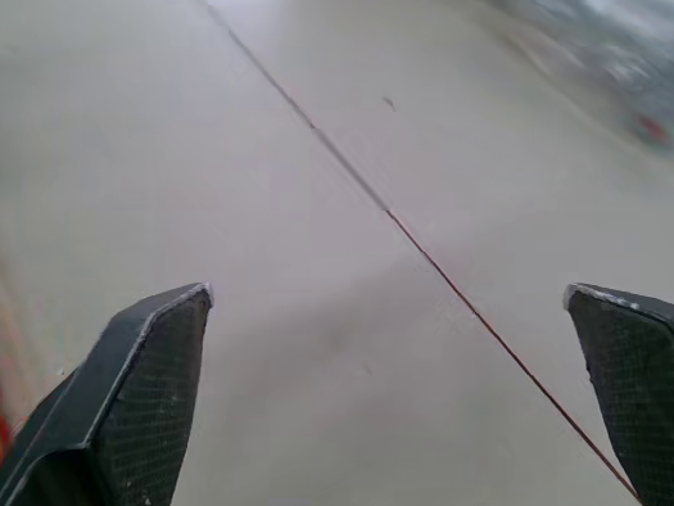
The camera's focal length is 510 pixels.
Operator: Which one is closer up, the point at (289, 72) or the point at (484, 303)? Return JSON.
Robot: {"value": "point at (484, 303)"}
Operator: What distance is the point at (315, 166) from the camera at, in cm? Round it. Return JSON.
Robot: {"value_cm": 24}
Operator: Looking at this photo, is the point at (283, 141) or the point at (426, 248) farther from where the picture was taken? Return JSON.
Robot: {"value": "point at (283, 141)"}
Operator: Would you say the point at (10, 265) lies more than 10 centimetres from where the camera is? Return JSON.
Robot: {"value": true}
Operator: At what distance from the camera does the point at (362, 99) appear, in cm? Round it. Return JSON.
Robot: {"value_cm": 28}
Operator: Report the point-to-point distance between the point at (426, 248) and the point at (315, 166). (in cm) Round it. Return JSON.
Robot: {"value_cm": 7}
